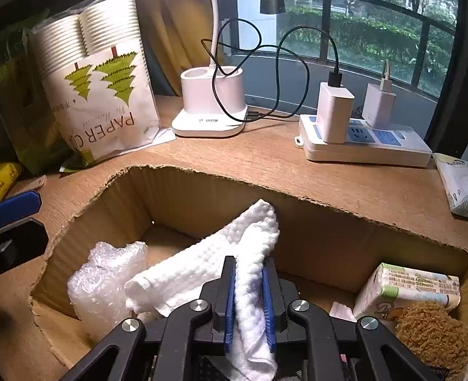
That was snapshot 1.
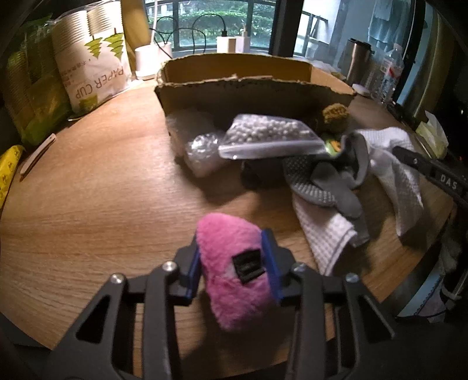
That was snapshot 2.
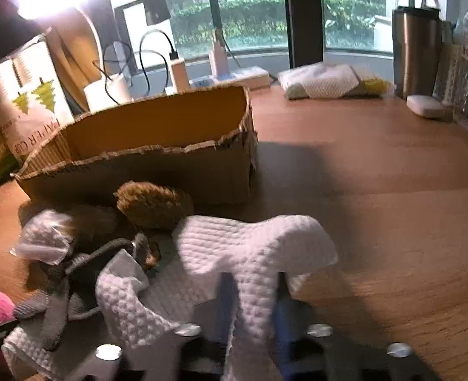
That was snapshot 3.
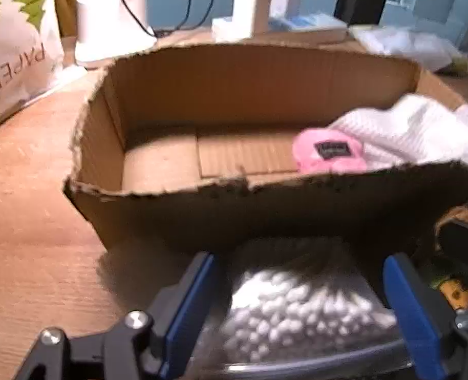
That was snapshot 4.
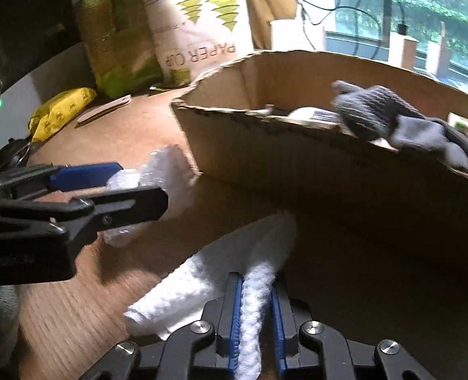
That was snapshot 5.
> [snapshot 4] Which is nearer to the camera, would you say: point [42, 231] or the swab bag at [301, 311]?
the swab bag at [301, 311]
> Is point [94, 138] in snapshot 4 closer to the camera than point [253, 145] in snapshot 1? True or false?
true
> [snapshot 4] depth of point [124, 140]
22.3 centimetres
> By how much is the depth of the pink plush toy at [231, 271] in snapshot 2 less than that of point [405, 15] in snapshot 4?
162.0 centimetres
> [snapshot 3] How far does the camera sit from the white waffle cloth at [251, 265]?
10.8 centimetres
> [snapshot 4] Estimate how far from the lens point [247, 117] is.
24.9 centimetres
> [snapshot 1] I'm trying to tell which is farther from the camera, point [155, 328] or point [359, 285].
point [359, 285]
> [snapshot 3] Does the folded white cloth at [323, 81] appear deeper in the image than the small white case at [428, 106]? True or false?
true
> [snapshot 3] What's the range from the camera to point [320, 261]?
13.0 centimetres
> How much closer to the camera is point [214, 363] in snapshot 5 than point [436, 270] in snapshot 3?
7.9 centimetres
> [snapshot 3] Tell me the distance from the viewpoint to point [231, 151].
18.5 centimetres
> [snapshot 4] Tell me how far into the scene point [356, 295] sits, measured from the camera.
11.3 centimetres
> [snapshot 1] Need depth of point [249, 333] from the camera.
7.6 centimetres
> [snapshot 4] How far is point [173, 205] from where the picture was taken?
12.3 centimetres
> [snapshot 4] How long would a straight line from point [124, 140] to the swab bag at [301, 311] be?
17.6 centimetres
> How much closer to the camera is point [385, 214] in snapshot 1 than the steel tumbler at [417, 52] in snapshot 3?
11.0 centimetres
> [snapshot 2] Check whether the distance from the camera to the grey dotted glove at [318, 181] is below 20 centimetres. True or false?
true
